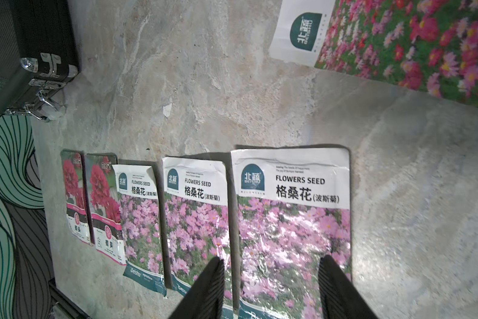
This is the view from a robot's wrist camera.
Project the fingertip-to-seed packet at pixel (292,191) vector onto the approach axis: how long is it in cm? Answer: Approximately 8.6 centimetres
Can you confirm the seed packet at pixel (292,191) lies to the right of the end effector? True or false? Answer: True
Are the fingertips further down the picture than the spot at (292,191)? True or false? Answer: True
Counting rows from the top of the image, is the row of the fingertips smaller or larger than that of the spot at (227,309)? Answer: Smaller
